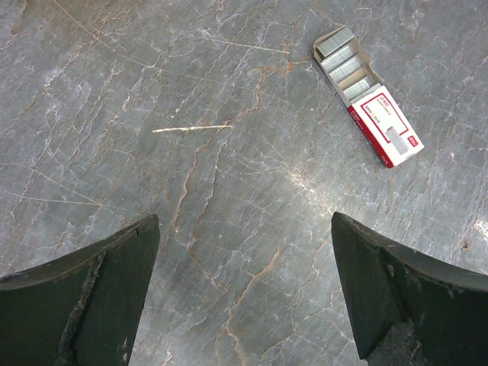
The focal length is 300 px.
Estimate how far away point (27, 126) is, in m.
0.244
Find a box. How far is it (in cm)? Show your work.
Position in the image: (339, 55)
Edge pixels: (327, 34), (406, 159)
Apparent size = √((406 - 327)² + (159 - 34)²) = 148 px
True size ≈ 13.6 cm
Distance = focal length × true size / apparent size = 300 × 13.6 / 148 = 27.6 cm
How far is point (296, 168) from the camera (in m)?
0.271
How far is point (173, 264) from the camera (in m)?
0.251
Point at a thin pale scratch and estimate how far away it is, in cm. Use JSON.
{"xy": [202, 127], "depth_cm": 26.3}
